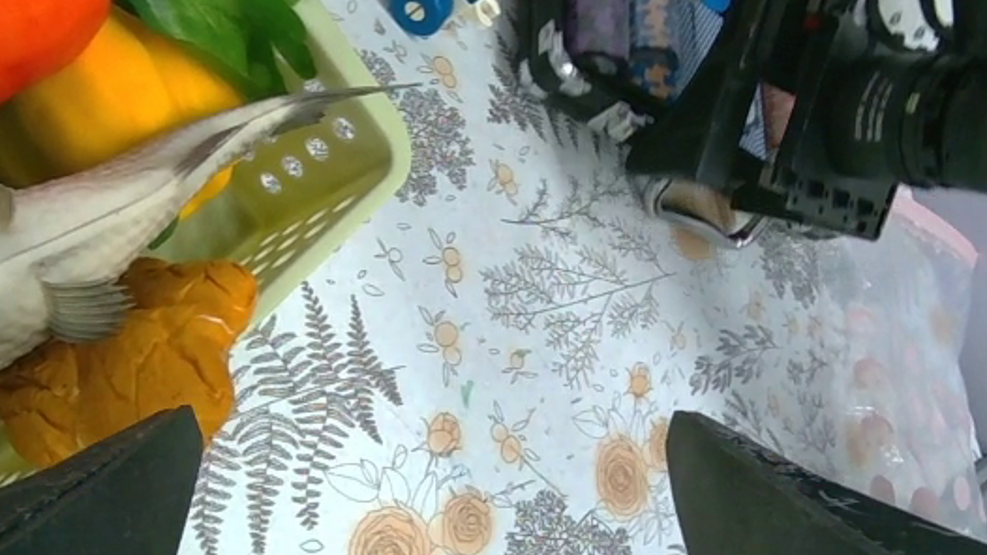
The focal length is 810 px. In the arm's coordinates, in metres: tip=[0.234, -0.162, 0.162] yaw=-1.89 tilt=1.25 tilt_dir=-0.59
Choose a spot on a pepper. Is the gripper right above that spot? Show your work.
Pepper: pixel (134, 89)
Going straight down, the gripper lands at: (146, 485)
Offset right in the image ≈ -0.040 m
Offset up in the image ≈ 0.094 m
Image right, in the arm's axes = (cos(yaw), sin(yaw)) = (cos(-1.89), sin(-1.89)) = (-0.314, -0.949)
Image up, in the arm's axes = (-sin(yaw), cos(yaw)) = (0.949, -0.314)
Move = offset right × image right + offset up × image up = -0.040 × (-0.314, -0.949) + 0.094 × (0.949, -0.314) = (0.102, 0.008) m
Target = tip + move = (0.234, -0.162) + (0.102, 0.008) = (0.336, -0.154) m
Length of the move = √(0.102² + 0.008²) = 0.102 m
Lined up (within 0.02 m)? 0.102 ≥ 0.02, so no
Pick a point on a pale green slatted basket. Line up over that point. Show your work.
Pale green slatted basket: pixel (304, 192)
Going straight down, the gripper lands at: (146, 485)
Offset right in the image ≈ 0.031 m
Offset up in the image ≈ 0.100 m
Image right, in the arm's axes = (cos(yaw), sin(yaw)) = (cos(-1.89), sin(-1.89)) = (-0.314, -0.949)
Image up, in the arm's axes = (-sin(yaw), cos(yaw)) = (0.949, -0.314)
Move = offset right × image right + offset up × image up = 0.031 × (-0.314, -0.949) + 0.100 × (0.949, -0.314) = (0.085, -0.061) m
Target = tip + move = (0.234, -0.162) + (0.085, -0.061) = (0.319, -0.223) m
Length of the move = √(0.085² + (-0.061)²) = 0.105 m
Lined up to begin with (within 0.02 m)? 0.105 ≥ 0.02, so no
